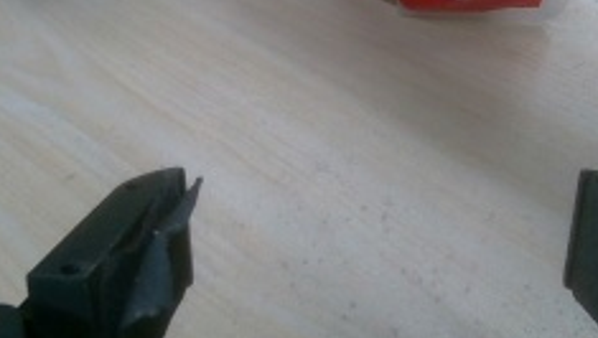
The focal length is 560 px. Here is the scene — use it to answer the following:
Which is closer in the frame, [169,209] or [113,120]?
[169,209]

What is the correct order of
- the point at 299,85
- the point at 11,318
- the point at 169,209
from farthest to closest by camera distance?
the point at 299,85 > the point at 169,209 > the point at 11,318

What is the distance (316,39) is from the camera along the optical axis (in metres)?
0.19

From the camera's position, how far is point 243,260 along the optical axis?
0.499 ft

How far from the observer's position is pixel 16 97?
0.651 ft

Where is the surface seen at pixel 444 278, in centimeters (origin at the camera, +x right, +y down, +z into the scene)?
(3.7, 2.8, 14.1)

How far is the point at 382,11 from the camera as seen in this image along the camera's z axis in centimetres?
19.6

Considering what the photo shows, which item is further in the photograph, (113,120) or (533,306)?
(113,120)

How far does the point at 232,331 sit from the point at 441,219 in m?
0.06

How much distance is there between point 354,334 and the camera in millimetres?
137

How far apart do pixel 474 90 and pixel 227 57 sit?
3.33 inches

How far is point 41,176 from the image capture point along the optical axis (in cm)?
17.8

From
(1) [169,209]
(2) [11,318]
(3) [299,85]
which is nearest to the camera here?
(2) [11,318]

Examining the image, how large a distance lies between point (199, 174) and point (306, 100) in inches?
1.63

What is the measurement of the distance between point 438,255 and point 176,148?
0.283ft

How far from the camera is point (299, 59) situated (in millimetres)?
189

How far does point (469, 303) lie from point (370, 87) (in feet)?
0.25

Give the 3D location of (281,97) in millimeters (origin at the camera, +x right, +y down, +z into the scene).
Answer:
(-6, -23, 181)

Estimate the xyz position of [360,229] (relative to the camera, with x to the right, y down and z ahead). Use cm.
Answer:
(1.7, 1.7, 15.2)

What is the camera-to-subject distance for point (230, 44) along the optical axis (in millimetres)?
198

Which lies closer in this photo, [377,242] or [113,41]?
[377,242]

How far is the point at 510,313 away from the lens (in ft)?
0.44

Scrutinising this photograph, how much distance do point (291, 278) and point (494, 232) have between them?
0.06 m
